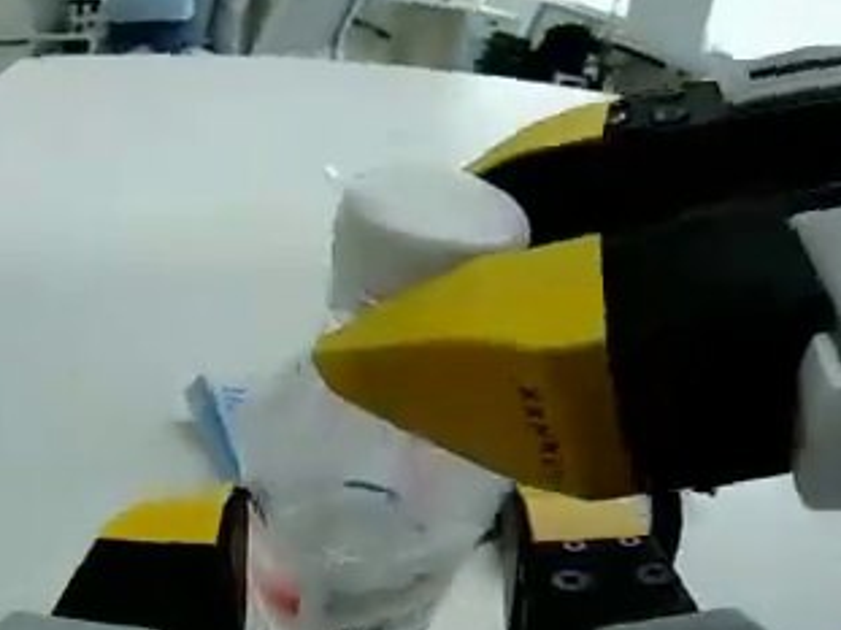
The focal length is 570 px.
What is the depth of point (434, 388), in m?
0.068
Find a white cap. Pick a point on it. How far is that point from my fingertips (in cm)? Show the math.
Where the fingertips would meet: pixel (342, 470), depth: about 12.4 cm
White cap: pixel (412, 220), depth: about 8.3 cm
Ahead = object depth - fingertip depth = 8.3 - 12.4 = -4.1 cm
Right of the fingertips: about 1.1 cm
Down from the fingertips: about -5.5 cm
Total distance = sqrt(ahead^2 + right^2 + down^2) = sqrt((-4.1)^2 + 1.1^2 + (-5.5)^2) = 6.9 cm
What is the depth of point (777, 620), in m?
0.174
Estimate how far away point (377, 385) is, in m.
0.077
